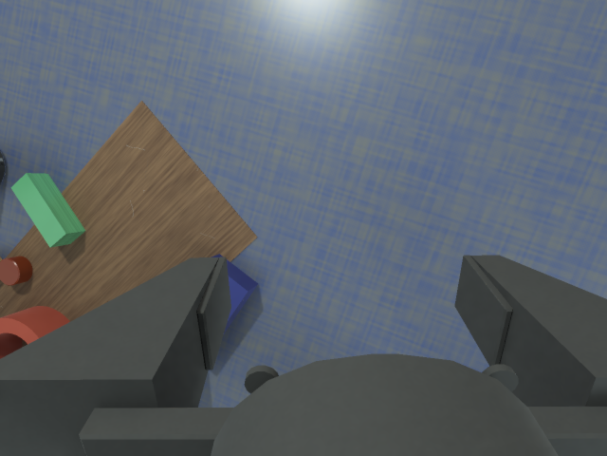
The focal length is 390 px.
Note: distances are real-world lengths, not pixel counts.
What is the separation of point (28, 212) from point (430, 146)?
457mm

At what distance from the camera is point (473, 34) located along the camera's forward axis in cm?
36.2

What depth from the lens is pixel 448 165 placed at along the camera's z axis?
37.9cm

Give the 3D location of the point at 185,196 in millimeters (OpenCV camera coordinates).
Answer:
(-134, -36, 445)

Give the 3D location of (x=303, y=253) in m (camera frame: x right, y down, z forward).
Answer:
(0.001, 0.027, 0.421)

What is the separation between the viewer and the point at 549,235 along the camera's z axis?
366mm

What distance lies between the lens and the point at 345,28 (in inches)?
15.25

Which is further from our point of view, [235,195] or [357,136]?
[235,195]

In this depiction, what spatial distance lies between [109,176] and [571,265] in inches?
19.65

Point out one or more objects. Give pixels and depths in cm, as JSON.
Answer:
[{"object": "block", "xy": [47, 209], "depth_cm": 45.3}, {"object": "cylinder", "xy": [15, 270], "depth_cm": 48.5}]

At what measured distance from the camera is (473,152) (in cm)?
37.3

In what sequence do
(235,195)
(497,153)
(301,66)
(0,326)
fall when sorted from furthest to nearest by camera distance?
(0,326)
(235,195)
(301,66)
(497,153)

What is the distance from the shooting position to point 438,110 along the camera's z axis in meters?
0.376

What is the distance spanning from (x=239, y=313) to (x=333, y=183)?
0.181 meters

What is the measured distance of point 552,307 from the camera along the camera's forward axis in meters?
0.084

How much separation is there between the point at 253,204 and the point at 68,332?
1.162ft

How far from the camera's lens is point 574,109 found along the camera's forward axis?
35.0 cm
